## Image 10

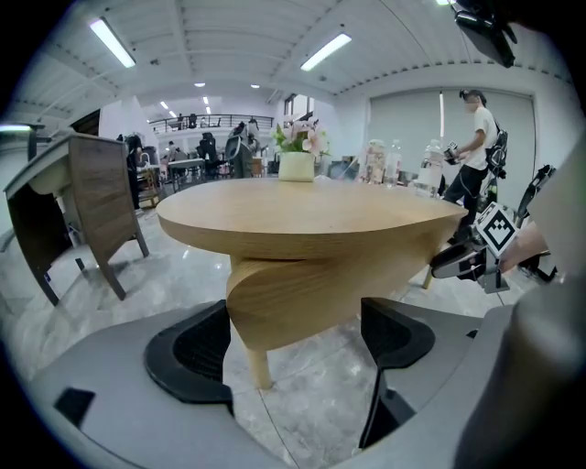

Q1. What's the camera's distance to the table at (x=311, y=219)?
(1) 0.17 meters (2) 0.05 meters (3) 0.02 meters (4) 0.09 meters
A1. (4) 0.09 meters

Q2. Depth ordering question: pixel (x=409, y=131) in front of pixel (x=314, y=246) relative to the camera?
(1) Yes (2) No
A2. (2) No

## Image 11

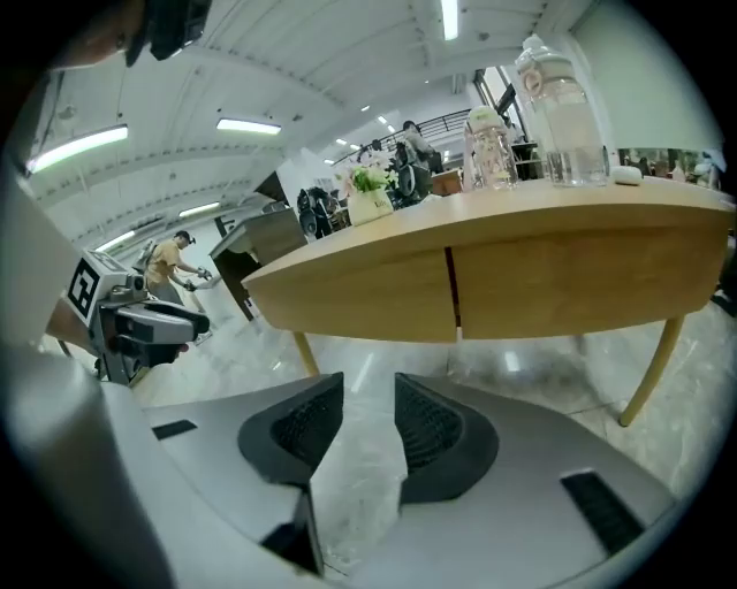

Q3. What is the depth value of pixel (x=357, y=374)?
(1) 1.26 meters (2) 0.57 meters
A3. (2) 0.57 meters

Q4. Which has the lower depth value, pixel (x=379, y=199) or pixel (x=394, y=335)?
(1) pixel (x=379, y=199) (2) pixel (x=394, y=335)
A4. (2) pixel (x=394, y=335)

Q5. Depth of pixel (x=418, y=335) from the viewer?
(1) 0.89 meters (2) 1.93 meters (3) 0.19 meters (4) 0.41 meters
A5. (3) 0.19 meters

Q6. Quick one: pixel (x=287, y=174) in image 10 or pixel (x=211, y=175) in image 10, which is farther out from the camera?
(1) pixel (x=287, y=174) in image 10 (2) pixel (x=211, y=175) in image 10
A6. (2) pixel (x=211, y=175) in image 10

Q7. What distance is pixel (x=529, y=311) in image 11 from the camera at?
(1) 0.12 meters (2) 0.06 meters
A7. (1) 0.12 meters

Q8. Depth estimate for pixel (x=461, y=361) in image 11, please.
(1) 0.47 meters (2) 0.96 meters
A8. (1) 0.47 meters

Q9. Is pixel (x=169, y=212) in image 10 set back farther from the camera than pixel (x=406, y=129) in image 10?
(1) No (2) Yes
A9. (1) No

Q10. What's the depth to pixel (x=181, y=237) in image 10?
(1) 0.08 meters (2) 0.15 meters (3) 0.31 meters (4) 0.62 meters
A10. (1) 0.08 meters

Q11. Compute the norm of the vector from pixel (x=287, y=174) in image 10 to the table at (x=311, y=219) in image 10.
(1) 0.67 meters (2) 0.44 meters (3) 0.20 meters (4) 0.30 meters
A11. (4) 0.30 meters

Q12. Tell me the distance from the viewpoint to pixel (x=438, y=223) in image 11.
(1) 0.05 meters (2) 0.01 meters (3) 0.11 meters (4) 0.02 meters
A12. (3) 0.11 meters

